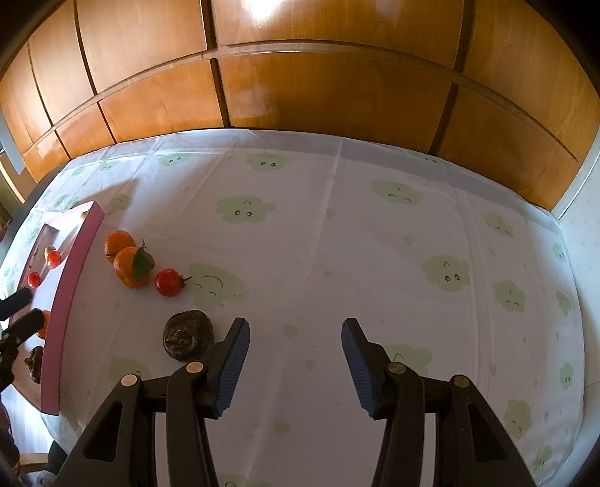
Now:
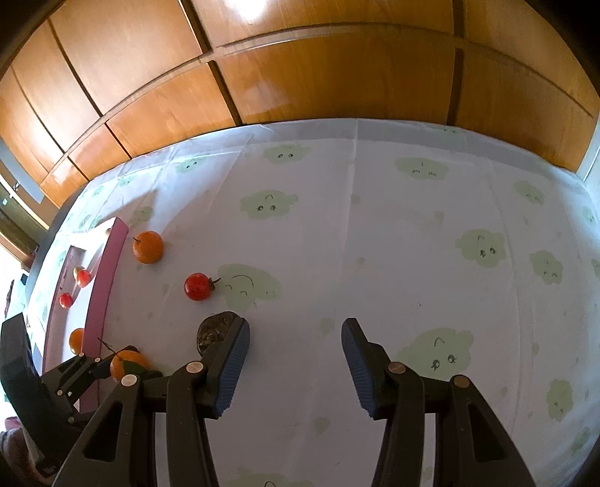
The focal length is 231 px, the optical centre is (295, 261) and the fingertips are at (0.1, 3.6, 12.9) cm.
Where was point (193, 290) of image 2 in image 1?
[163, 285]
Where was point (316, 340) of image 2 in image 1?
[279, 344]
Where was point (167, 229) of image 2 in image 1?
[141, 220]
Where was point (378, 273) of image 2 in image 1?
[343, 287]
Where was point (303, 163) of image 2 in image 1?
[284, 173]
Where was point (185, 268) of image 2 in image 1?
[157, 262]
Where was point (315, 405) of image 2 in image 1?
[275, 408]
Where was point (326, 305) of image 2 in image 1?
[290, 312]
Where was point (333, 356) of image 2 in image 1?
[296, 360]
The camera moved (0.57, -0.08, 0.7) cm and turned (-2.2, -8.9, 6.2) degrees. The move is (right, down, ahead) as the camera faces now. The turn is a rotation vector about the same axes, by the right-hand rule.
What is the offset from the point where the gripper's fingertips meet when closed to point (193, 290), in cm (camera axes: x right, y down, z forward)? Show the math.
Match in image 1: (163, 285)
Lens distortion: too large to triangulate
Estimated depth ≈ 19.3 cm
Right of the camera ≈ -9.2 cm
Down from the camera ≈ 2.6 cm
From the fingertips = (right, down, depth) − fingertips = (-9.2, 2.6, 19.3) − (0.1, 3.6, 12.9) = (-9.3, -1.0, 6.4) cm
Would the fingertips close on that exact spot? no
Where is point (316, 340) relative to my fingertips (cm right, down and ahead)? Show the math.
Match in image 1: (279, 344)
Lens distortion: small
Without the rotation = (279, 344) rotated by (2.2, 8.9, -6.2) degrees = (323, 334)
Disparity in x = 323 − 316 = 7 px, too small to triangulate
Estimated depth ≈ 17.1 cm
Right of the camera ≈ 1.7 cm
Down from the camera ≈ 6.1 cm
From the fingertips = (right, down, depth) − fingertips = (1.7, 6.1, 17.1) − (0.1, 3.6, 12.9) = (1.6, 2.5, 4.2) cm
Would the fingertips close on that exact spot? no
